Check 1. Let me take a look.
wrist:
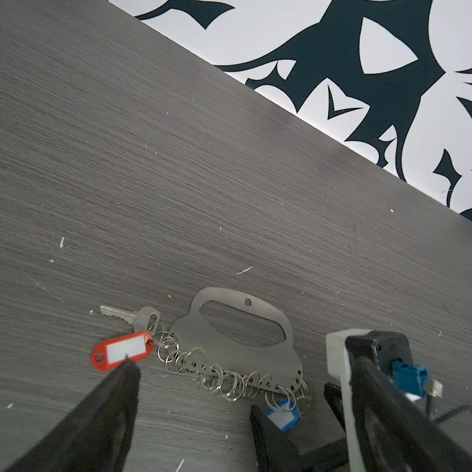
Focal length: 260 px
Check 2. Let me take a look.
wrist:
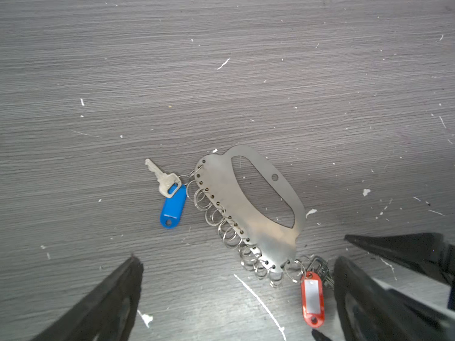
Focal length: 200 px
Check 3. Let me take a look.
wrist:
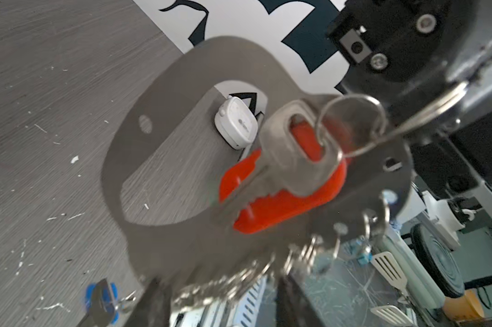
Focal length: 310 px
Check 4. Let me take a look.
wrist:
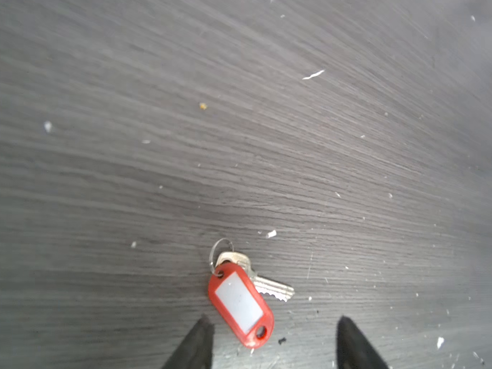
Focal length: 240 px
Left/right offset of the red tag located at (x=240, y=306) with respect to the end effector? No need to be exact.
Left: 15 millimeters.
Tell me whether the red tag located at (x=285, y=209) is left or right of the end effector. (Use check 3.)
Right.
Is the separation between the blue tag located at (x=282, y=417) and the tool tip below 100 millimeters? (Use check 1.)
No.
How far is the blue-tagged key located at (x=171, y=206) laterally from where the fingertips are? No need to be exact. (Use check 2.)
Left: 70 millimeters.
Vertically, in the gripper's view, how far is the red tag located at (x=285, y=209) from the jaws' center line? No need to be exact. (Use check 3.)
Up: 23 millimeters.
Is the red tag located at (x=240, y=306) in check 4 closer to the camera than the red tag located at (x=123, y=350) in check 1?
Yes.
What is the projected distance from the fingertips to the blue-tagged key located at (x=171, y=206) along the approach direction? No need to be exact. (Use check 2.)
121 millimeters.
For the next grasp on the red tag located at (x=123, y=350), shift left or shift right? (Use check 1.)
Left.
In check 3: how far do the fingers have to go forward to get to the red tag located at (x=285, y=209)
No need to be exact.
11 millimeters.
